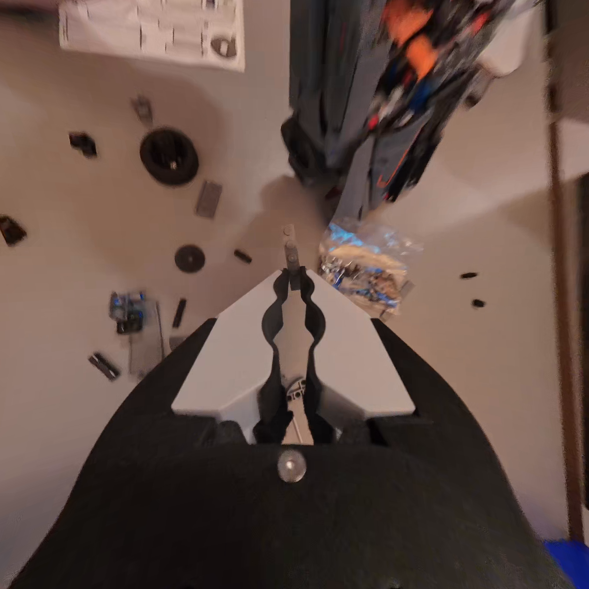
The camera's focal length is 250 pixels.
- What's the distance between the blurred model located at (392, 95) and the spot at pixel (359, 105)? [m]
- 0.024 m
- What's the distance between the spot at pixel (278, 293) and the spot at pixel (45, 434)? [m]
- 0.217 m
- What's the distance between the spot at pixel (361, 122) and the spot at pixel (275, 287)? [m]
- 0.098 m
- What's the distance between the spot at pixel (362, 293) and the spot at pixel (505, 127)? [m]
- 0.269 m
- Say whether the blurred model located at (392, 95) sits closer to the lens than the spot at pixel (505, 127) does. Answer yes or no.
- Yes
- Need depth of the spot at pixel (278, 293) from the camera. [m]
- 0.113 m
